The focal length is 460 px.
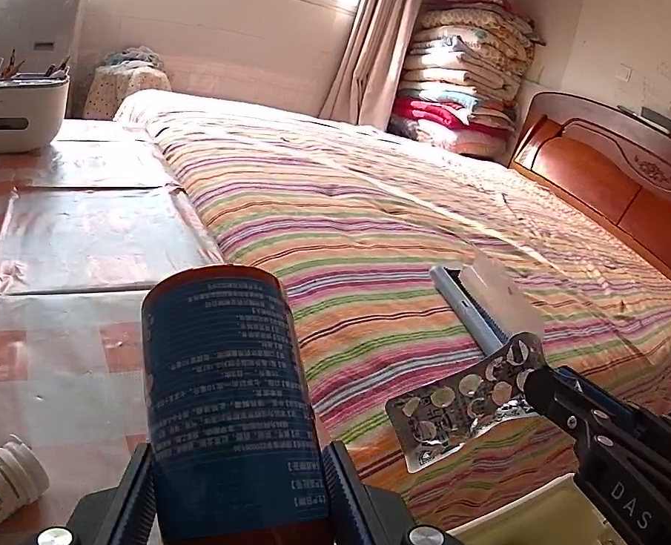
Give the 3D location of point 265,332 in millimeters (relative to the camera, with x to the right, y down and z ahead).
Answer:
(-17, 14, 107)

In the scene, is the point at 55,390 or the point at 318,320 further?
the point at 318,320

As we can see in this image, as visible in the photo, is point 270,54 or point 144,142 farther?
point 270,54

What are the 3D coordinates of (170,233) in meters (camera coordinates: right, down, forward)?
(-0.176, -0.045, 0.470)

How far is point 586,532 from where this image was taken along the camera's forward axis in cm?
30.6

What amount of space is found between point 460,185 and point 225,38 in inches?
72.04

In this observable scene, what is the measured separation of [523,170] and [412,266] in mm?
2130

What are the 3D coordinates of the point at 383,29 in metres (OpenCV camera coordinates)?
(0.369, -1.532, 2.586)

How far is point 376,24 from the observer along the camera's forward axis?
2.553 meters

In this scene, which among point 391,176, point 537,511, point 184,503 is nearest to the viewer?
point 184,503

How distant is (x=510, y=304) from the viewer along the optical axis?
488mm

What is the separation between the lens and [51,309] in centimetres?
30.4

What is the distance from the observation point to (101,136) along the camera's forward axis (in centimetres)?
72.5

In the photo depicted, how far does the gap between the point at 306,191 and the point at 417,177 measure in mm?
485

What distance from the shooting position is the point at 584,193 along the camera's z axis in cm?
206.6

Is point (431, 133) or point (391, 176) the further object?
point (431, 133)

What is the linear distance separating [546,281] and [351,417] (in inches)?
22.34

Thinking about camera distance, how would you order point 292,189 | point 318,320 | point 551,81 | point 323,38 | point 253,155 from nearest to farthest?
point 318,320
point 292,189
point 253,155
point 551,81
point 323,38

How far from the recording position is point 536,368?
0.666 ft

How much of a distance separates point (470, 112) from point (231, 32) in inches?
55.75

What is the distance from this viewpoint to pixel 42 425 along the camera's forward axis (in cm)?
21.3

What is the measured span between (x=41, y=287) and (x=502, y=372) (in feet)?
1.134

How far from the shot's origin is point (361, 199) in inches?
29.87
